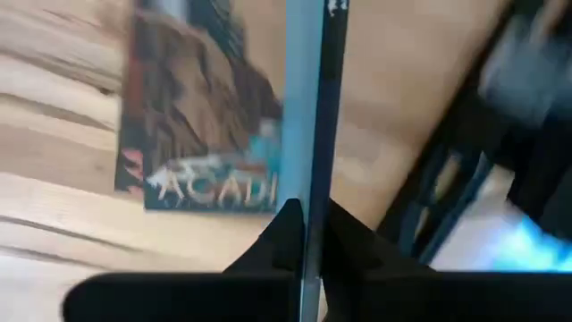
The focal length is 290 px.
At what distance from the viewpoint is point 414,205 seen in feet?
0.947

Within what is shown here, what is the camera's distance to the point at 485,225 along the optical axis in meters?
0.314

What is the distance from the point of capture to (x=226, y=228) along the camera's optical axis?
294mm

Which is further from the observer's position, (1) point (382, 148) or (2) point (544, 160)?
(1) point (382, 148)

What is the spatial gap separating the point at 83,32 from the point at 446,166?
326 mm

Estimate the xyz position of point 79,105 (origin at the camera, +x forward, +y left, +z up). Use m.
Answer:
(0.230, 0.165, 0.045)

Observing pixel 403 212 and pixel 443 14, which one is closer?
pixel 443 14

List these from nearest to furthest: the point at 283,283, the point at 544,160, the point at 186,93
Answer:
1. the point at 283,283
2. the point at 544,160
3. the point at 186,93

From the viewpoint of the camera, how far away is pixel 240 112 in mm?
248

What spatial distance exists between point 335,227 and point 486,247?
13.51 inches

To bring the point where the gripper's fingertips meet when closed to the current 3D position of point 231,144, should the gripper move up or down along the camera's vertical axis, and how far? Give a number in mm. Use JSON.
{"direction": "up", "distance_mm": 34}

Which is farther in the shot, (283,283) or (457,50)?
(457,50)

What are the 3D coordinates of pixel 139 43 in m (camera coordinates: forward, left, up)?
(0.218, 0.111, 0.090)

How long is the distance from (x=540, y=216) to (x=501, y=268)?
0.241 metres

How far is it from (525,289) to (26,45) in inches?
11.65

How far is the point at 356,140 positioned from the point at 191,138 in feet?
0.491

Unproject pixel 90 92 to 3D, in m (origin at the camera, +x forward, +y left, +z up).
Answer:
(0.227, 0.154, 0.055)

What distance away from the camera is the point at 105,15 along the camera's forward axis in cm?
20.8

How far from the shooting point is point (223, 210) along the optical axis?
0.935 feet

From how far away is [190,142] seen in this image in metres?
0.253

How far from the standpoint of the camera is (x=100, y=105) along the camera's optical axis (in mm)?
232

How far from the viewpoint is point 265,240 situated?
0.232 ft

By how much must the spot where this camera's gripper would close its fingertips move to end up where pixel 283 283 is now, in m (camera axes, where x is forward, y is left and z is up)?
(-0.075, 0.011, 0.004)

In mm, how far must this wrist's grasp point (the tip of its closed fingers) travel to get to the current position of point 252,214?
190

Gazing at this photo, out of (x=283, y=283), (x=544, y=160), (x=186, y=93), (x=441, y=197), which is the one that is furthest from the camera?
(x=441, y=197)

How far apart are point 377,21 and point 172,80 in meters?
0.173

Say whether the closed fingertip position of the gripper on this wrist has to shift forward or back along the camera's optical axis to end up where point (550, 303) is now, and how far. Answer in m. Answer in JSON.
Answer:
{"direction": "back", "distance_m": 0.073}
